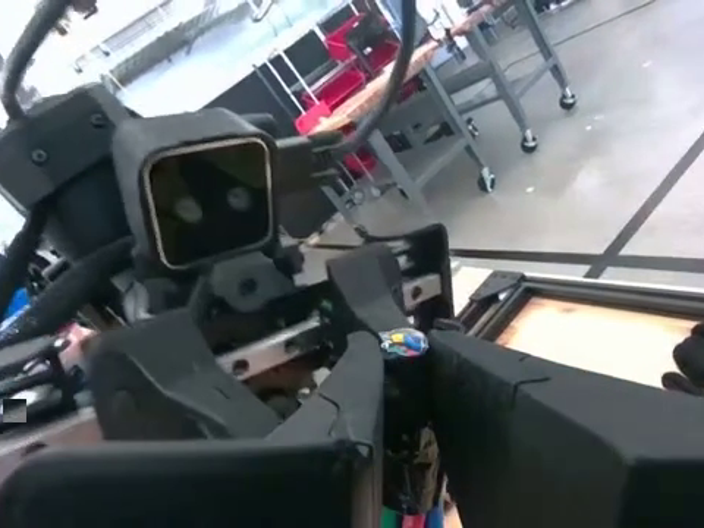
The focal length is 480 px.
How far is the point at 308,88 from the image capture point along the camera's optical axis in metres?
4.787

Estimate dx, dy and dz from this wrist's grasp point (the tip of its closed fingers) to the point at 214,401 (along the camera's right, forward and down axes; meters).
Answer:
(-0.046, 0.009, 0.015)

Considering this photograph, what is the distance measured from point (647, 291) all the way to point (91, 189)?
51.6 cm

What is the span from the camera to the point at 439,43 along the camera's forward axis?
3.341 metres

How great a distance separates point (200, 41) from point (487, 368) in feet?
17.292

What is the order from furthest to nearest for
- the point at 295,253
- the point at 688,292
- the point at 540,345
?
the point at 540,345
the point at 688,292
the point at 295,253

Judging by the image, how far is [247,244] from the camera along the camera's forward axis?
0.181m

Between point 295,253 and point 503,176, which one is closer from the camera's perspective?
point 295,253

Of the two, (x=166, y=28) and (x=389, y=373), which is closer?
(x=389, y=373)

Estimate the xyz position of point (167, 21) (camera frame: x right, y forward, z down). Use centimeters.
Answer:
(-174.1, 448.7, -229.5)

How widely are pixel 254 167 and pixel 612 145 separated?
10.187 ft

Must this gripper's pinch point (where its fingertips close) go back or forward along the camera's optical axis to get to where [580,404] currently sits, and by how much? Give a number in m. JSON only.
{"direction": "back", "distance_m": 0.056}

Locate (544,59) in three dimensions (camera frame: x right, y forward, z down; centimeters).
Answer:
(156.9, 382.7, -166.3)

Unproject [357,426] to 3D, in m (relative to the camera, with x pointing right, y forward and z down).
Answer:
(0.001, 0.063, 0.022)

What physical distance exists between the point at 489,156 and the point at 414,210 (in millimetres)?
765

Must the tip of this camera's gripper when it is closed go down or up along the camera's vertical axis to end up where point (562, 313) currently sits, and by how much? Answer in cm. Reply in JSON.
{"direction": "down", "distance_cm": 4.0}

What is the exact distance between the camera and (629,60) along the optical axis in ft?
11.937

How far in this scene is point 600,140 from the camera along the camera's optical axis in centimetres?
290.8

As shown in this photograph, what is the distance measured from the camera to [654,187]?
2.193 m

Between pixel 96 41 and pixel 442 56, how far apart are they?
3.060 m

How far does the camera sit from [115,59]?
4.336 metres

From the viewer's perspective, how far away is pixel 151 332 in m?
0.129

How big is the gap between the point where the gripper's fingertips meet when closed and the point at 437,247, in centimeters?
10.4

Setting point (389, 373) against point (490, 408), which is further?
point (389, 373)

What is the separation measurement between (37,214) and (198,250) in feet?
0.259

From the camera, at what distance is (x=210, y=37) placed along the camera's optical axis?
465.5 centimetres

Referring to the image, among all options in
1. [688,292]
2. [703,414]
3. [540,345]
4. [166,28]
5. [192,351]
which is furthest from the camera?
[166,28]
